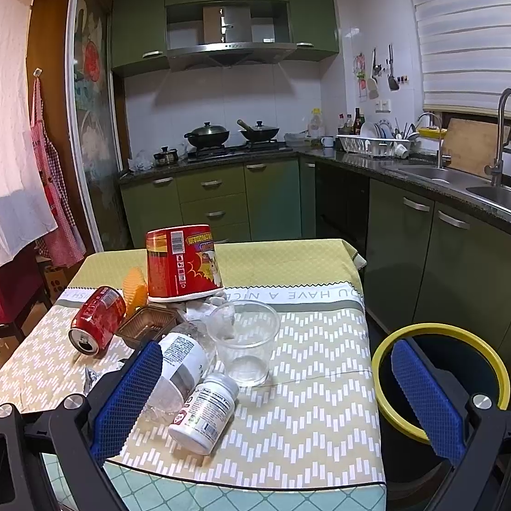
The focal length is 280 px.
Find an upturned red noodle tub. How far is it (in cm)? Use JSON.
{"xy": [181, 263], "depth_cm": 39.5}
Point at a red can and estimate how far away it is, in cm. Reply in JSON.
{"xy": [98, 313], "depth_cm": 36.2}
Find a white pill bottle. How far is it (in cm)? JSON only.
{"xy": [207, 410], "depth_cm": 23.7}
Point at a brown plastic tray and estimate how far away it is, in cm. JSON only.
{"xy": [148, 324], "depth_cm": 36.3}
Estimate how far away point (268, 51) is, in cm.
163.8
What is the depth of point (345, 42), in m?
1.67
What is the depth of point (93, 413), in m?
0.06
